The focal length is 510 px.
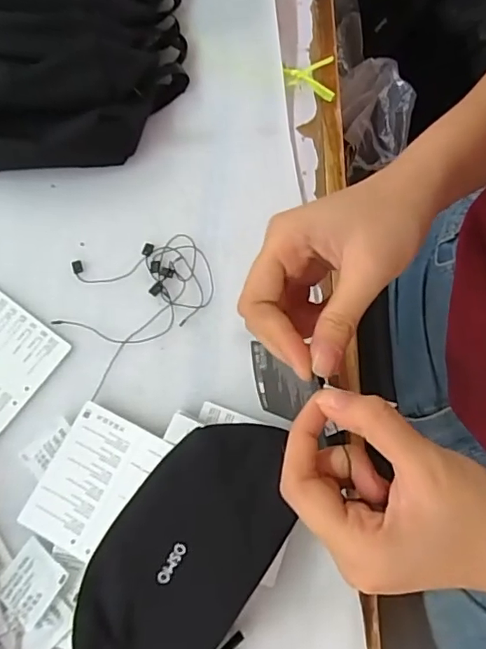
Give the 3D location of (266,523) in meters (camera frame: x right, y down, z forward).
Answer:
(0.017, 0.122, 0.329)

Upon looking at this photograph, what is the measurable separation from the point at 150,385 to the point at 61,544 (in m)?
0.12

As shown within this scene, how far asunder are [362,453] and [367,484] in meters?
0.01

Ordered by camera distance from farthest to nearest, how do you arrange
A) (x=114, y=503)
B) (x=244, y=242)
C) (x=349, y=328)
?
(x=244, y=242), (x=114, y=503), (x=349, y=328)

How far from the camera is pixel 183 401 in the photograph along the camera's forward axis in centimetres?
39.4

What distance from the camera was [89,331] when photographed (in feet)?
1.37

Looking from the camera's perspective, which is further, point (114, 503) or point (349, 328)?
point (114, 503)

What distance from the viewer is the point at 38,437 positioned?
40.3cm

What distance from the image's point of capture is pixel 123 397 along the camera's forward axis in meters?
0.40

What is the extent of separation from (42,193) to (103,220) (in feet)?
0.20

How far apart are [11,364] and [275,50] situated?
0.35 meters

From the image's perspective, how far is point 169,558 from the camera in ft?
1.05

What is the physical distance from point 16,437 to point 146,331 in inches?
4.73

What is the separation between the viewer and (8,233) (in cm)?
44.5

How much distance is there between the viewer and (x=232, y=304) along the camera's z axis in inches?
16.10

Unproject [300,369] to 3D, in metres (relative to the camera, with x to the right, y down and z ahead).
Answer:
(0.028, 0.020, 0.238)

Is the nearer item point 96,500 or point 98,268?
point 96,500

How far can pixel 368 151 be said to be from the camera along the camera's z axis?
2.068 feet

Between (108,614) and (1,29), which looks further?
(1,29)

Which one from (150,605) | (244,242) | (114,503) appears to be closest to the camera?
(150,605)

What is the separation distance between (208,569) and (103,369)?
6.48 inches

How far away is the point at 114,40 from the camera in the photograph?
405 mm

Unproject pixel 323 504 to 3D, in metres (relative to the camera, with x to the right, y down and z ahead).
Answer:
(0.035, 0.074, 0.215)
